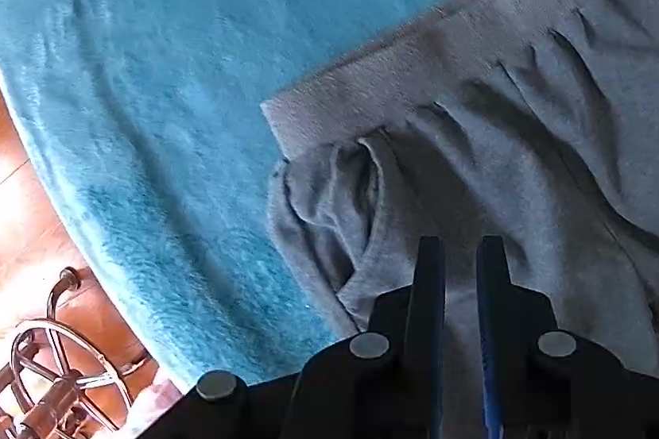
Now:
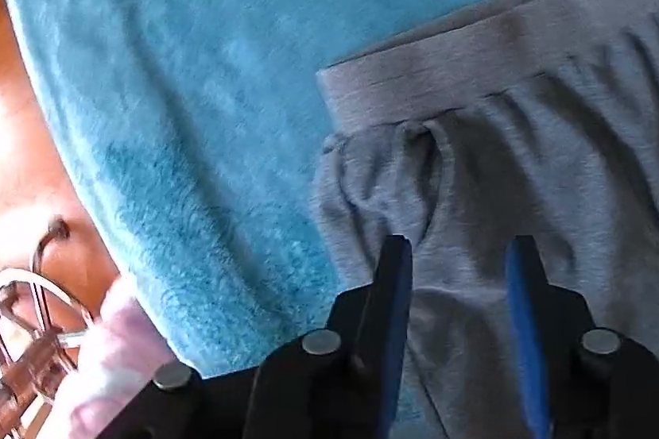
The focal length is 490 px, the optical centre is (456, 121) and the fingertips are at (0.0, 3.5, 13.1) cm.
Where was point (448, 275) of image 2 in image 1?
[394, 281]
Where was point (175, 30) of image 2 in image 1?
[136, 80]
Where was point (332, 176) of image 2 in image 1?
[281, 197]
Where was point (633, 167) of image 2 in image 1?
[574, 163]
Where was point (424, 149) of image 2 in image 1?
[359, 165]
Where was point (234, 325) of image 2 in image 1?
[213, 343]
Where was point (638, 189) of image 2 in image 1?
[583, 184]
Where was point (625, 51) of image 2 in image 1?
[550, 51]
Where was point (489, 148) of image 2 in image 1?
[422, 160]
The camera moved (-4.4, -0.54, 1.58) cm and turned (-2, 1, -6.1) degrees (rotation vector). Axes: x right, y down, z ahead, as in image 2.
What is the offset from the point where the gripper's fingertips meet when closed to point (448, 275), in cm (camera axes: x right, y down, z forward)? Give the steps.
Same point in image 1: (394, 281)
Lens distortion: small
Corrected for the turn = (394, 281) rotated by (2, -1, 6.1) degrees = (370, 255)
Disparity in x = 370 - 448 = -78 px
Pixels from centre = 370 - 456 = -86 px
Depth = (focal length × move right - pixels from centre × move ahead) / disparity = (490 × (-4.4) - (-86) × 1.58) / (-78) = (-2156 - (-135.88)) / (-78) = -2020.12 / (-78) = 25.9 cm
Right of the camera ≈ -0.4 cm
Down from the camera ≈ 8.5 cm
From the fingertips = (right, down, depth) - fingertips = (-0.4, 8.5, 25.9) - (0.0, 3.5, 13.1) = (-0.4, 5.0, 12.8) cm
If I closed now, would that point be between the fingertips? no
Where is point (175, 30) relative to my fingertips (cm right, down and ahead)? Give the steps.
Same point in image 1: (136, 80)
Lens distortion: too large to triangulate
Estimated depth ≈ 23.8 cm
Right of the camera ≈ -15.8 cm
Down from the camera ≈ -5.1 cm
From the fingertips = (right, down, depth) - fingertips = (-15.8, -5.1, 23.8) - (0.0, 3.5, 13.1) = (-15.8, -8.6, 10.7) cm
If I closed now, would that point be between the fingertips? no
